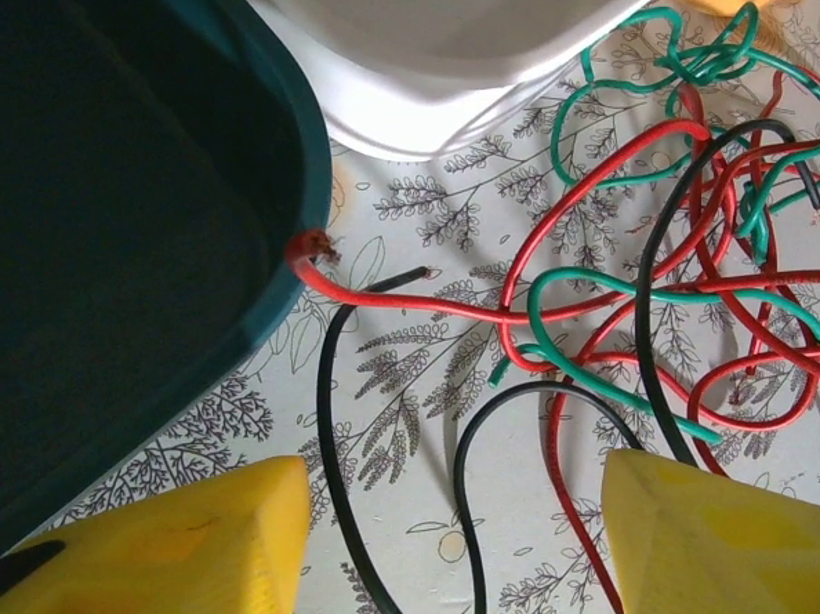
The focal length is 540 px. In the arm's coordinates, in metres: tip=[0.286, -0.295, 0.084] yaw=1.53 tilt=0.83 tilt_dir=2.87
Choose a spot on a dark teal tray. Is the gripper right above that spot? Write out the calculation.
Dark teal tray: at (167, 162)
Spot straight below the gripper: (399, 480)
Gap right in the image: about -0.074 m
Gap up in the image: about 0.090 m
Image right, in the arm's axes = (cos(yaw), sin(yaw)) = (cos(1.53), sin(1.53)) = (0.041, 0.999)
Image up, in the arm's axes = (-sin(yaw), cos(yaw)) = (-0.999, 0.041)
Move = gap right * image right + gap up * image up = -0.074 * (0.041, 0.999) + 0.090 * (-0.999, 0.041) = (-0.093, -0.070) m
Target = tip + move = (0.286, -0.295) + (-0.093, -0.070) = (0.193, -0.365) m
Length of the move = sqrt((-0.093)^2 + (-0.070)^2) = 0.116 m
Lined up (within 0.02 m)? 0.116 >= 0.02, so no
